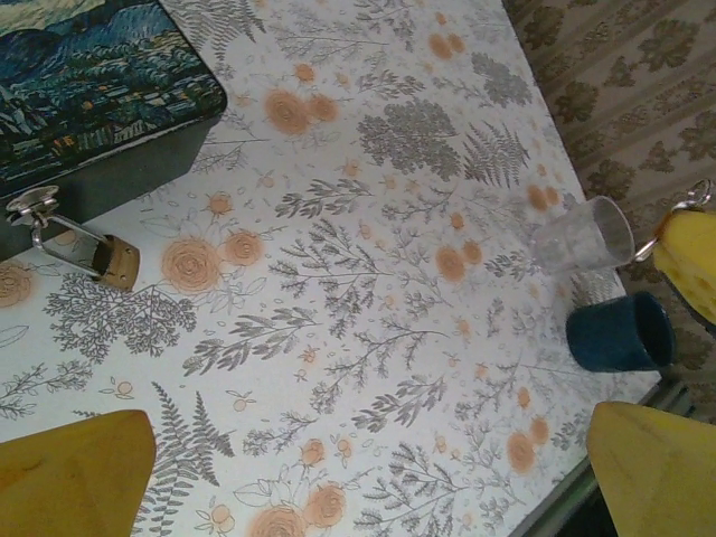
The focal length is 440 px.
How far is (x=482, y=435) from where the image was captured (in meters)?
0.415

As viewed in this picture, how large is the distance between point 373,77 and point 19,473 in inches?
18.85

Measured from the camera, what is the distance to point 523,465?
0.432 metres

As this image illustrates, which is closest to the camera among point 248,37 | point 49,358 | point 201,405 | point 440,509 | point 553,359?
point 49,358

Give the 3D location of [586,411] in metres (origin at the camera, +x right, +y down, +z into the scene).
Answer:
(0.268, 0.169, 0.516)

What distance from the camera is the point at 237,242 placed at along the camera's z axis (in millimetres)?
334

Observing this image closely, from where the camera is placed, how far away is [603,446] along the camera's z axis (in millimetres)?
88

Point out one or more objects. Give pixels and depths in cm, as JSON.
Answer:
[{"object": "padlock", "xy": [114, 261], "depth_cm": 26.1}, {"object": "tin", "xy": [90, 90], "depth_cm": 22.1}, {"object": "table", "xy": [392, 280], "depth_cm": 40.9}]

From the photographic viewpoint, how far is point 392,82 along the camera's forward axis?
1.619 ft

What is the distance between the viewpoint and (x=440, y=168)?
497 mm

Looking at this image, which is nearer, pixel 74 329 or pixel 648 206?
pixel 74 329

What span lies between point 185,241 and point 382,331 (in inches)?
7.04

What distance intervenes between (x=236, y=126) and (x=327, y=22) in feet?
0.616

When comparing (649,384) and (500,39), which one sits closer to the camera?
(649,384)

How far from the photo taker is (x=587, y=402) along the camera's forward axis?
522 mm

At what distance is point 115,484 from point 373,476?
29.0 cm

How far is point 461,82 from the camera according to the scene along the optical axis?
0.573m

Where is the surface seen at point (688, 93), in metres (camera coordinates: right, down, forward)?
(0.446, -0.240, 0.588)
